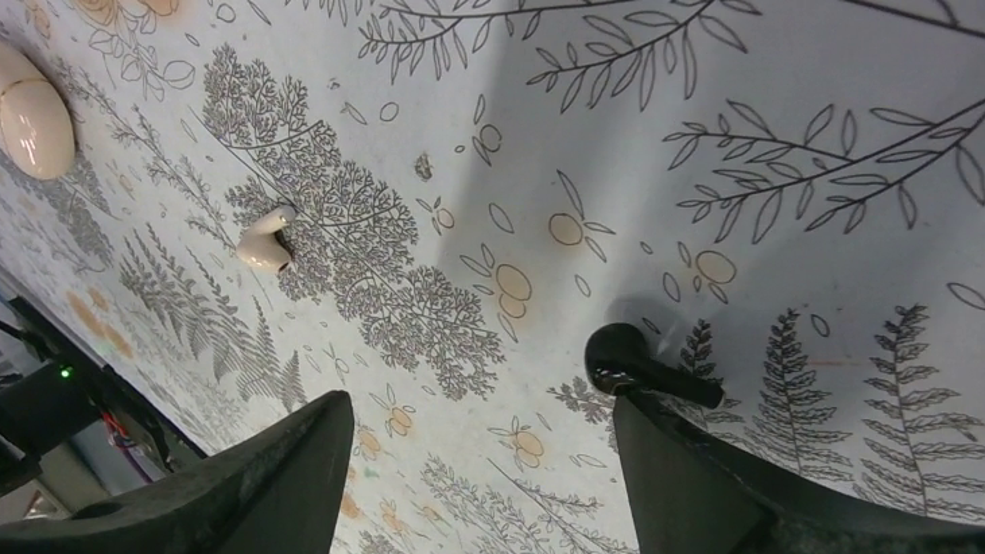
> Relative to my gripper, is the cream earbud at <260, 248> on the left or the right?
Left.
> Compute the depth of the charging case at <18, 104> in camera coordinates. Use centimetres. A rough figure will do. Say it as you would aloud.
Twenty-three centimetres.
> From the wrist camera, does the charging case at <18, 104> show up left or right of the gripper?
Left.
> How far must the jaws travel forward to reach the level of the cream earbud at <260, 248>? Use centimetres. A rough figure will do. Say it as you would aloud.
Seven centimetres.
